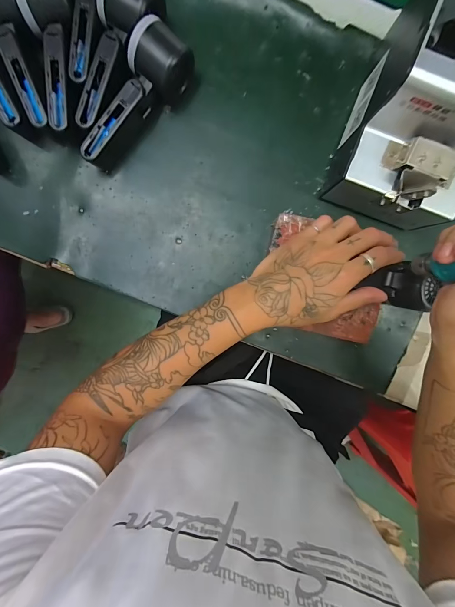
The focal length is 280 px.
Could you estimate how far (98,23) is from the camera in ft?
1.019

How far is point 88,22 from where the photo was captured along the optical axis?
1.014 feet

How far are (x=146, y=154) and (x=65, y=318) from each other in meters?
0.933

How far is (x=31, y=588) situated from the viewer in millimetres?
166

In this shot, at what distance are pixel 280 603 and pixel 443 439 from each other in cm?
22.1

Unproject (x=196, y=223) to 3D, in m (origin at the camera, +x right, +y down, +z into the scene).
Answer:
(-0.041, -0.106, 0.373)

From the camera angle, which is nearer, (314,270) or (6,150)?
(314,270)

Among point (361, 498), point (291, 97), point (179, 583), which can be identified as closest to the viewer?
point (179, 583)

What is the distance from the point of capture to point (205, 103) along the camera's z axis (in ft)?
1.183

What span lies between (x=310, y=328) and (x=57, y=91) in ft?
1.324

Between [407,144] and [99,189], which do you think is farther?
[99,189]

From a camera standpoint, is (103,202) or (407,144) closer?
(407,144)

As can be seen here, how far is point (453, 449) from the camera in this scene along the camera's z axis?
28.4 cm

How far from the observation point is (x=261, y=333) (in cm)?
38.5

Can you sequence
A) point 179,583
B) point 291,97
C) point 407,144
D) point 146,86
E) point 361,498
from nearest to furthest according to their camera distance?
point 179,583 → point 407,144 → point 146,86 → point 291,97 → point 361,498

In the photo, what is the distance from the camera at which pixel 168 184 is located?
0.367 metres

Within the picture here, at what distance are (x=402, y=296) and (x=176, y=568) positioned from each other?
1.090 ft

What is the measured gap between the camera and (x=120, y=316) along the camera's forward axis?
1189 millimetres

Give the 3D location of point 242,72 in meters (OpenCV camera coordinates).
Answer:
(0.018, -0.291, 0.355)

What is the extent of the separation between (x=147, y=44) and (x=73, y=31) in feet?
0.291

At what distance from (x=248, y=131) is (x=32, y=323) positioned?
103.6 cm

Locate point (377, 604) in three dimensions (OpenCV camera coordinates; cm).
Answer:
(10.7, 21.6, 20.2)

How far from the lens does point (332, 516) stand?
0.277 metres
